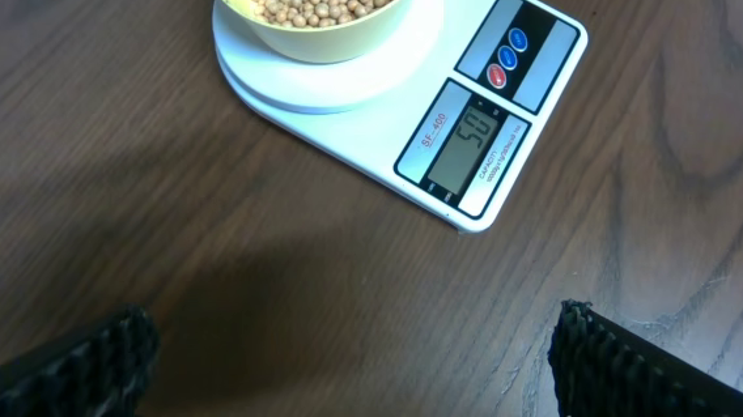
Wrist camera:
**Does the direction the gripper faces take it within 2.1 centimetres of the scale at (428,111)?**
nope

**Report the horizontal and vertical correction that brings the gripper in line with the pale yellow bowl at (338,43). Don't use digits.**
one centimetre to the left, four centimetres up

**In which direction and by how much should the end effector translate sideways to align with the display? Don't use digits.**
seven centimetres to the right

